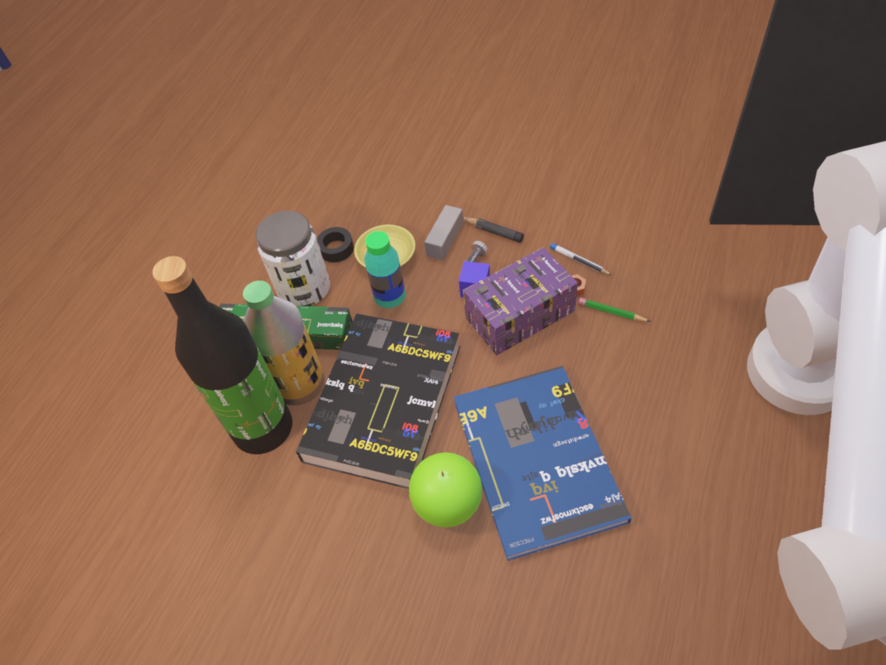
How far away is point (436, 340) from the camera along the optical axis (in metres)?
0.934

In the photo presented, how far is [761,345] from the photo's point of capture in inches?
34.83

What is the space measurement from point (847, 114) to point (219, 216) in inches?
33.21

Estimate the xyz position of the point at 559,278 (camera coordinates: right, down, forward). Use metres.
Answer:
(0.146, -0.067, 0.935)

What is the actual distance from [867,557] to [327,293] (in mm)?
708

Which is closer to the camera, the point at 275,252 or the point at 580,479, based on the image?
the point at 580,479

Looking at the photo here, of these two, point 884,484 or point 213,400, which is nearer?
point 884,484

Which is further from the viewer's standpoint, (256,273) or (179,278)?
(256,273)

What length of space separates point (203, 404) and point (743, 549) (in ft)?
2.149

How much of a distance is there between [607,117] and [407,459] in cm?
67.5

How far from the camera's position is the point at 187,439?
3.001ft

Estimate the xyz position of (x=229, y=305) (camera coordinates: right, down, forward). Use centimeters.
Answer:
(-28.3, -3.6, 98.6)

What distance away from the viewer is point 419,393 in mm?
891

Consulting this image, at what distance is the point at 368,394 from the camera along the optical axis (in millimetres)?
895

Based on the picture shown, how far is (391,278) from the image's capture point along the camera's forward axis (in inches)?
37.78

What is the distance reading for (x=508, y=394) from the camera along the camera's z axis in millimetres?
897

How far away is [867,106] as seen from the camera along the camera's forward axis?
746 mm

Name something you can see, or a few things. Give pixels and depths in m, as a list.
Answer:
- book (539,463): 0.842 m
- bottle (224,363): 0.744 m
